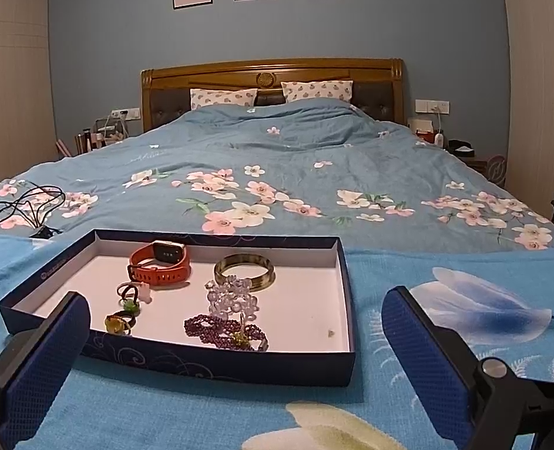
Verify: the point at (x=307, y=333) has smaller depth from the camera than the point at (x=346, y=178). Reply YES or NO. YES.
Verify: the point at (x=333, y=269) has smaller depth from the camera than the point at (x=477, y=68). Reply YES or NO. YES.
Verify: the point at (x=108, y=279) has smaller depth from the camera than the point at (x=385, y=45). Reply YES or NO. YES.
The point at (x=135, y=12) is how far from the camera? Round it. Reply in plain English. 217 centimeters, roughly.
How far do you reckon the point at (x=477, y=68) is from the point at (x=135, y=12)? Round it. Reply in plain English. My estimate is 251 centimeters.
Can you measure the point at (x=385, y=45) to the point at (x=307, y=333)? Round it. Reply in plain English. Roughly 232 centimeters in a straight line.
